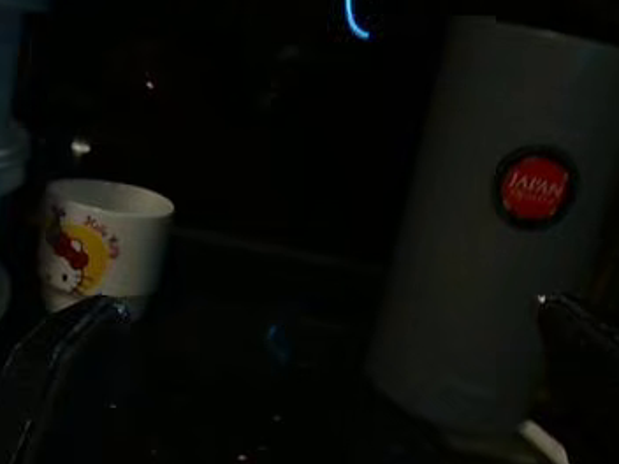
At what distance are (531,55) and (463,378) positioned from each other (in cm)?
19.3

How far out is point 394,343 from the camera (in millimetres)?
464

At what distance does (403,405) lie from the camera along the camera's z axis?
1.485 feet

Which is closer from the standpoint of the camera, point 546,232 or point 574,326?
point 574,326

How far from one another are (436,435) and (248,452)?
12.5cm

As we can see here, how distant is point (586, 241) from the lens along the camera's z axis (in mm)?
425

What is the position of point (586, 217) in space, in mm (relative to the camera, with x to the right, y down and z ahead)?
(159, -9, 418)

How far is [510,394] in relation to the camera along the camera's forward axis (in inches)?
17.36

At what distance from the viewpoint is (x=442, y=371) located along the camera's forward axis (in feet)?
1.450

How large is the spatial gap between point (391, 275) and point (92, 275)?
0.192 m

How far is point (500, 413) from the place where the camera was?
44.2cm

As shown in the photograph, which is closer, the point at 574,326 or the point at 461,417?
the point at 574,326

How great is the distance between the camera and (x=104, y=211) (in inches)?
16.86

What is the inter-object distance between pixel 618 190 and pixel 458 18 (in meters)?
0.139

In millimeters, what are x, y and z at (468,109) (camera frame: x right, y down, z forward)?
(93, -72, 420)

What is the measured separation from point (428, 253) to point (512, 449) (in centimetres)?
12.8

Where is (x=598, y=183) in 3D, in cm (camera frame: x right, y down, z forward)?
(16.5, -2.8, 41.4)

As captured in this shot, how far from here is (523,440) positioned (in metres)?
0.450

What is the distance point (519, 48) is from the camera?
39.8 cm

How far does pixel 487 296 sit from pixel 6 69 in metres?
0.302
